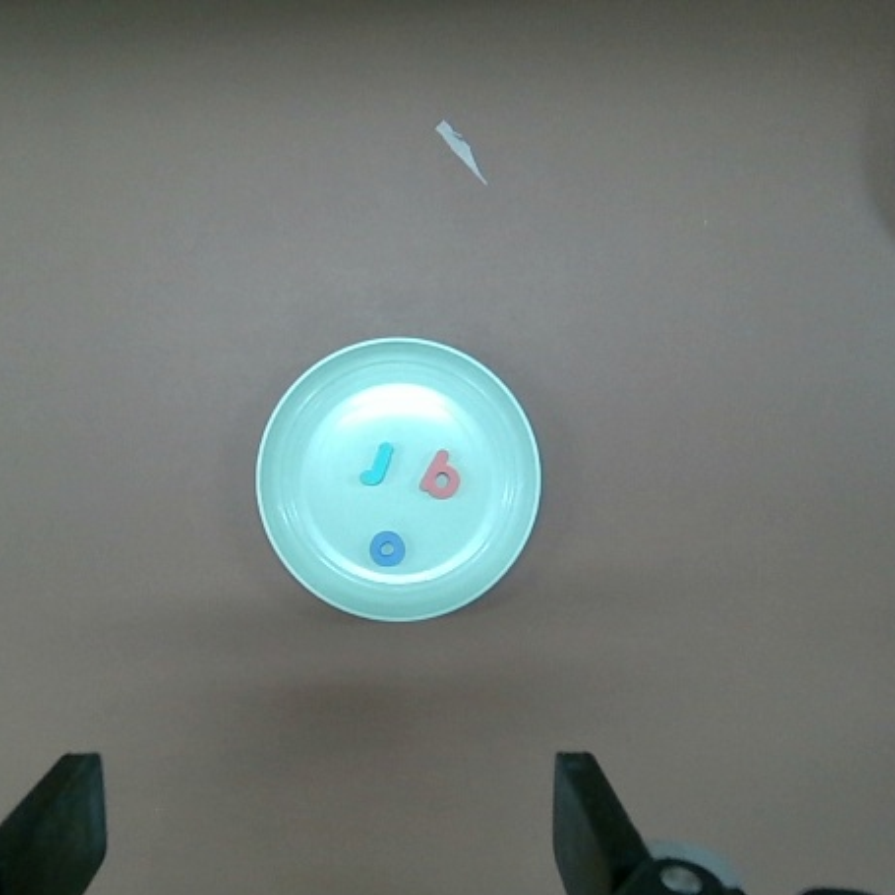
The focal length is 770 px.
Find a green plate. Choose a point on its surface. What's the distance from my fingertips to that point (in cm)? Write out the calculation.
Where the fingertips would meet: at (332, 768), depth ~ 16.4 cm
Green plate: at (482, 541), depth ~ 54.9 cm
Ahead = object depth - fingertip depth = 54.9 - 16.4 = 38.5 cm
Right of the fingertips ~ 8.4 cm
Down from the fingertips ~ -1.8 cm
Straight-line distance = sqrt(ahead**2 + right**2 + down**2) = sqrt(38.5**2 + 8.4**2 + (-1.8)**2) = 39.4 cm
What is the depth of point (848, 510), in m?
0.553
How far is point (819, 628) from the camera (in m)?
0.558
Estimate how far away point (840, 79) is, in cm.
53.7
